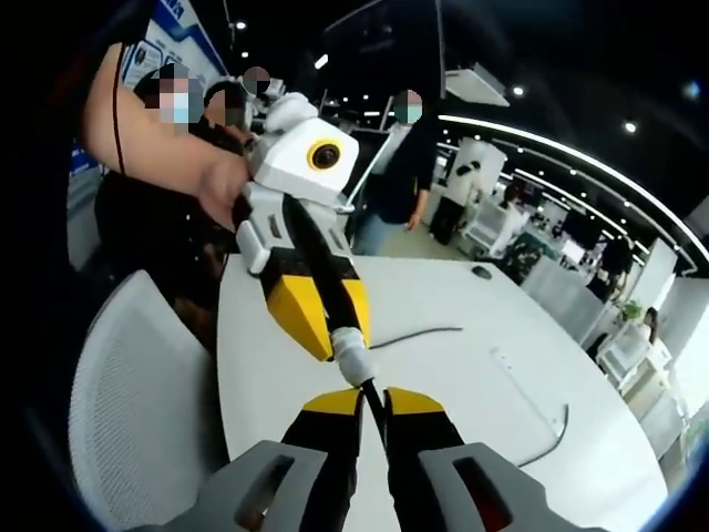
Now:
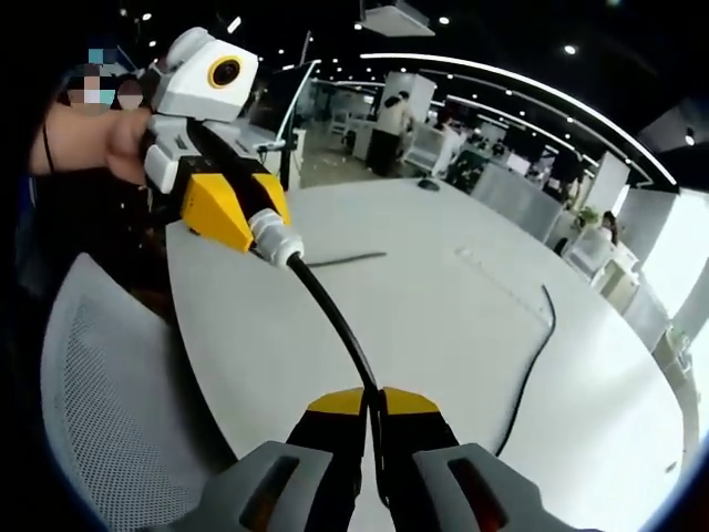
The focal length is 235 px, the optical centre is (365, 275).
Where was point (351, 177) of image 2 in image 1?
[414, 244]
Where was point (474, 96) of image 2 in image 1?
[541, 173]
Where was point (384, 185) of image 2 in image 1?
[442, 266]
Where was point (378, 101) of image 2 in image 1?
[450, 166]
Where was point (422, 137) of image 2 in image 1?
[486, 213]
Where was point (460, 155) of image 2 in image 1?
[519, 237]
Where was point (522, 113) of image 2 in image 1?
[583, 195]
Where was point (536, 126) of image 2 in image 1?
[595, 209]
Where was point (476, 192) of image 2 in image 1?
[528, 282]
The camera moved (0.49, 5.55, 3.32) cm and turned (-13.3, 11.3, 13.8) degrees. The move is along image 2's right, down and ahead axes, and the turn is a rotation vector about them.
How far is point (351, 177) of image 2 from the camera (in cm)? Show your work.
In image 1: (414, 244)
Lens distortion: small
With the camera's turn undone = (414, 244) rotated by (13.3, -11.3, -13.8) degrees = (353, 181)
Parallax in y = 181 - 177 = 4 px, too small to triangulate
Depth: about 307.0 cm
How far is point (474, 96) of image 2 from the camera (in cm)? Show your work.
In image 1: (541, 173)
Lens distortion: too large to triangulate
Depth: about 384.0 cm
